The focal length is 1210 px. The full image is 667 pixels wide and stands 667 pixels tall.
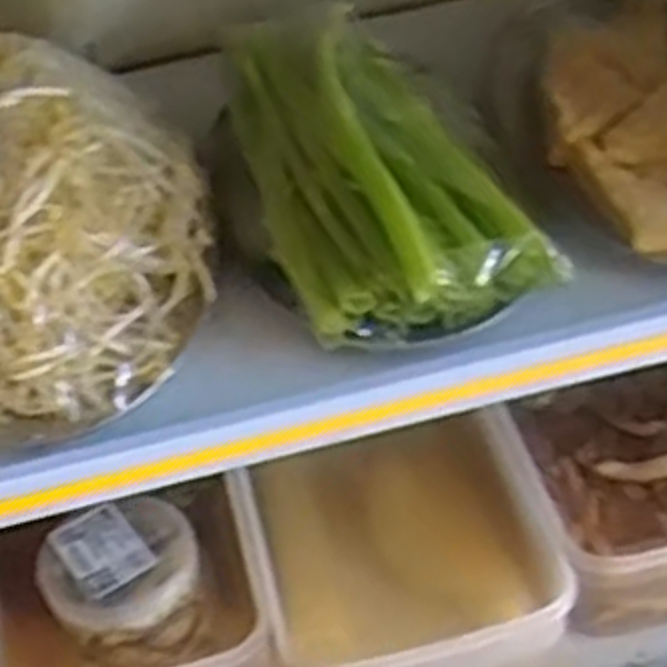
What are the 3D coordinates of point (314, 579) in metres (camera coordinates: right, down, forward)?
(-0.012, 0.150, 0.729)

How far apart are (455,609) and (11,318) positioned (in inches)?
12.17

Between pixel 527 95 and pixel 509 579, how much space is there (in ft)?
0.913

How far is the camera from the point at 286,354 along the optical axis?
56.1 centimetres

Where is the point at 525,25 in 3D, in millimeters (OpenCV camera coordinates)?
(112, -178, 721)

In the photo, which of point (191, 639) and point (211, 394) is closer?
point (211, 394)

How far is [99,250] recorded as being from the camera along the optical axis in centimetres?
58.8

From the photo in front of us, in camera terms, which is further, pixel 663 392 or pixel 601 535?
pixel 663 392

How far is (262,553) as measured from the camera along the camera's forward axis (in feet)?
2.302

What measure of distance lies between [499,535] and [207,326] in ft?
0.846

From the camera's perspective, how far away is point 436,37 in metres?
0.755

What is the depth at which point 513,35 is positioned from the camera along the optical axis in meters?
0.721

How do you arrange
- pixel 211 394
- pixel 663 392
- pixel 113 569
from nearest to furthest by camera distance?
pixel 211 394
pixel 113 569
pixel 663 392

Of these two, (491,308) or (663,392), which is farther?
(663,392)

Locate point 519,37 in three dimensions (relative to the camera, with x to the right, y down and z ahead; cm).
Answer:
(10.8, -17.0, 71.7)

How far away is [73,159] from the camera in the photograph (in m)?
0.594

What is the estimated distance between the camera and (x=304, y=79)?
650mm

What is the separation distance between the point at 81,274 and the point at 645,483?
35.9cm

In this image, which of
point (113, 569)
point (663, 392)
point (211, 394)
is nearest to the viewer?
point (211, 394)

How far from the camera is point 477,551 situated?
28.62 inches

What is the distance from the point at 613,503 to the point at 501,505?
0.070 m

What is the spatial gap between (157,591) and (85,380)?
16.0cm

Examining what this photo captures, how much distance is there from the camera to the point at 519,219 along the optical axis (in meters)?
0.559
